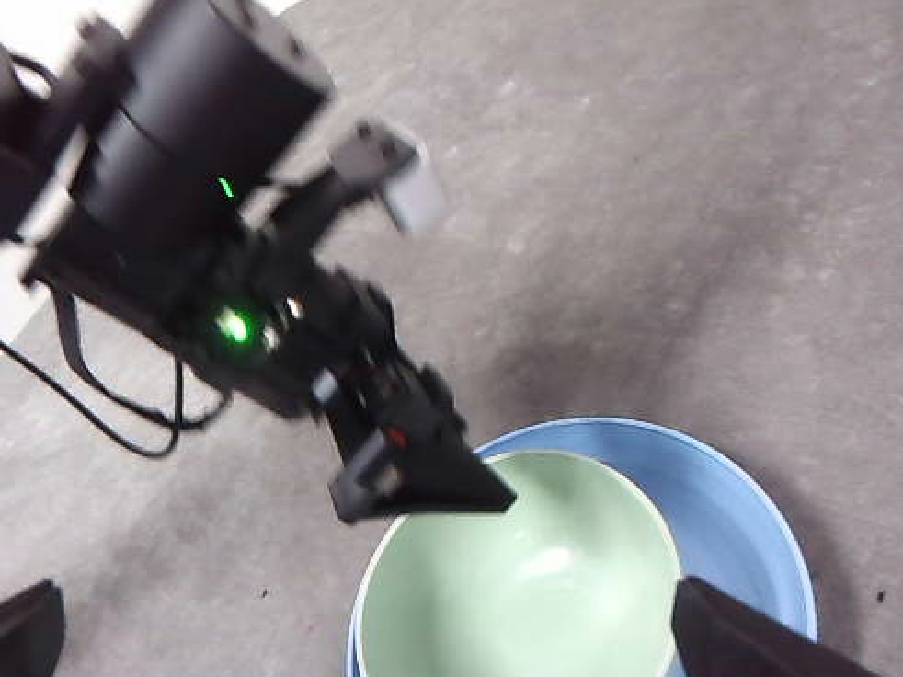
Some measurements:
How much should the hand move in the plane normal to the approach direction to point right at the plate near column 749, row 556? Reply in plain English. Move the gripper 15.5 centimeters right and 10.8 centimeters down.
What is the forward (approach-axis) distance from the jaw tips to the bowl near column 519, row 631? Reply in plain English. Still 20.3 centimeters.
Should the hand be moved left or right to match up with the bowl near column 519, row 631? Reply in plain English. Right, no doubt.
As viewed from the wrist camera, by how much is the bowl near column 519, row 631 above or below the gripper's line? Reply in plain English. Just 15.5 centimeters down.
